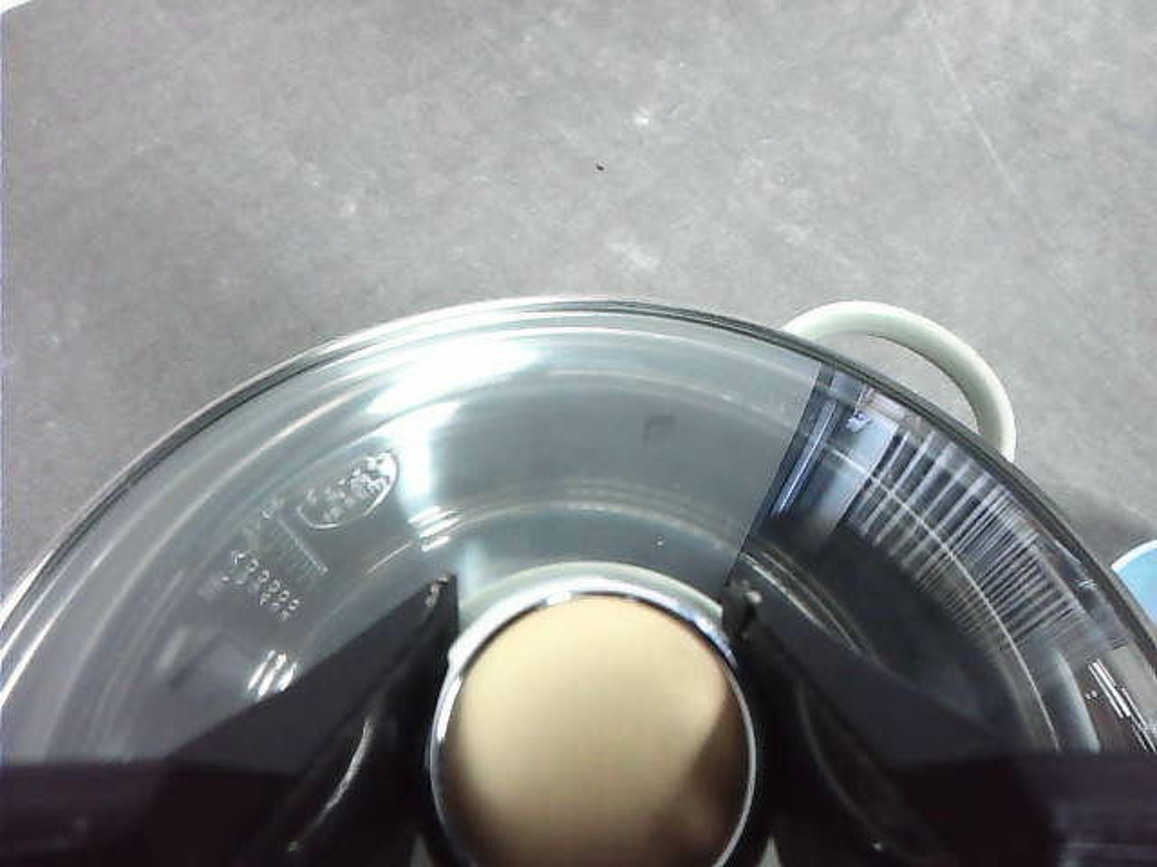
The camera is 31.1 centimetres above the work surface.
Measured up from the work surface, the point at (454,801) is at 20.5 centimetres.
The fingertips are 18.0 centimetres off the work surface.
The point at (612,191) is 0.0 centimetres above the work surface.
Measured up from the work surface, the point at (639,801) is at 20.8 centimetres.
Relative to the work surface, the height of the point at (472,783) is 20.6 centimetres.
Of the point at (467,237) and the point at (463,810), the point at (467,237) is lower.
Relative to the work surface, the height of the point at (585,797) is 20.8 centimetres.
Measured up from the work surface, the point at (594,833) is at 20.8 centimetres.
